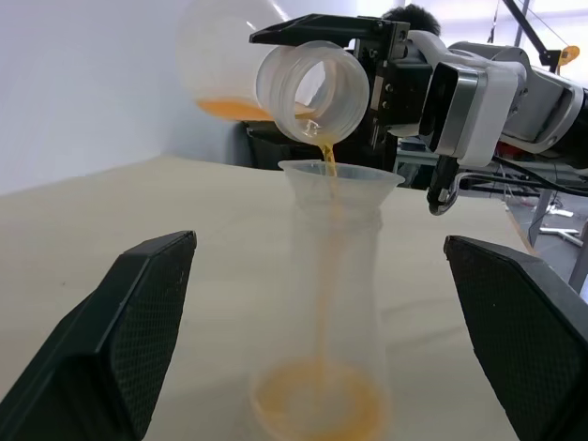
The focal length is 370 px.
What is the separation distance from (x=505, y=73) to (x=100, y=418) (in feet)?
0.68

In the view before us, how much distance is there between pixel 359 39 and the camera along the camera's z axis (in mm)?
193

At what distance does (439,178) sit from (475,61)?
0.206 ft

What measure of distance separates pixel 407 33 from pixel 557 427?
0.622ft

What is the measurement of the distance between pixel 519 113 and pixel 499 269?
0.698 feet

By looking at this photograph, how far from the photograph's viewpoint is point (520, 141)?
0.28 metres

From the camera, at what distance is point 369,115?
0.664 ft

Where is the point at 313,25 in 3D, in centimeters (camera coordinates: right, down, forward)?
(1.0, -9.5, 17.9)

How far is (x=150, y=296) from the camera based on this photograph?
71 mm

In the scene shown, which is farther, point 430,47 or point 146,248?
point 430,47

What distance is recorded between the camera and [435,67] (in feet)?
0.65

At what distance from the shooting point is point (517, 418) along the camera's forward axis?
6.9 cm

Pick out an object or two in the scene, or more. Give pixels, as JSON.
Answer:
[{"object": "clear funnel", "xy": [341, 179]}]

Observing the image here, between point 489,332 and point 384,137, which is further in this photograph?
point 384,137

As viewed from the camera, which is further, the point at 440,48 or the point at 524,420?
the point at 440,48

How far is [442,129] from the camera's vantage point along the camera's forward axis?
0.19 meters

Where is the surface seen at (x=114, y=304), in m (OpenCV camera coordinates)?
(-0.030, 0.014, 0.062)

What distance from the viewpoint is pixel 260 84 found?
0.659 feet
